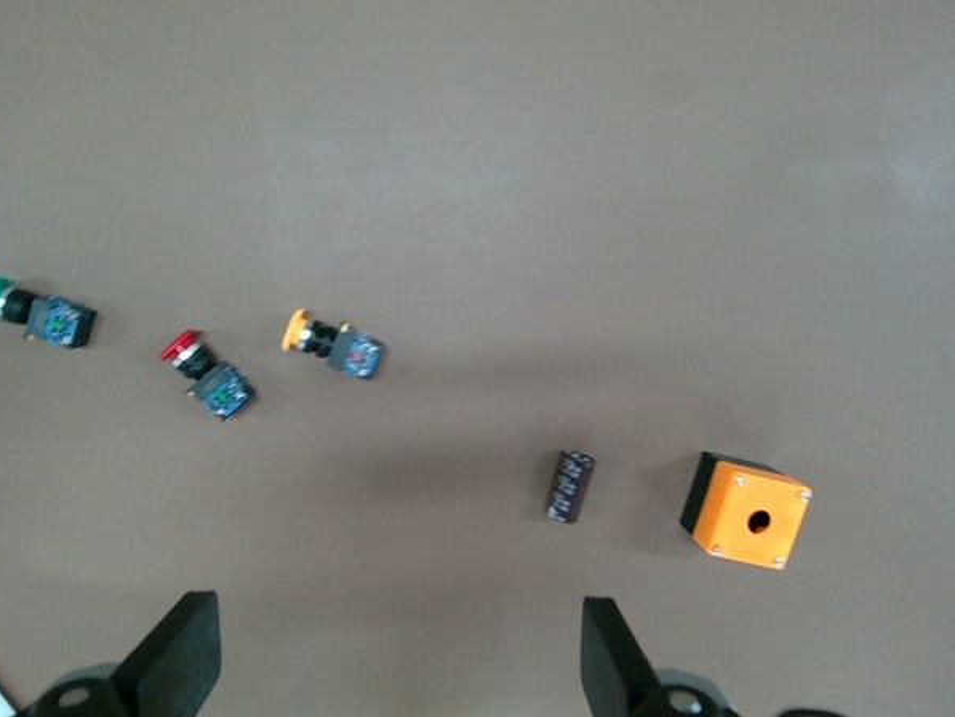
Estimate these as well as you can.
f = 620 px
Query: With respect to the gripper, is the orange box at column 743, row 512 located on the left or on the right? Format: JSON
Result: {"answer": "right"}
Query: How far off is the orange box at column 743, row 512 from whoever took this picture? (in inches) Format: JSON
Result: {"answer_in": 21}
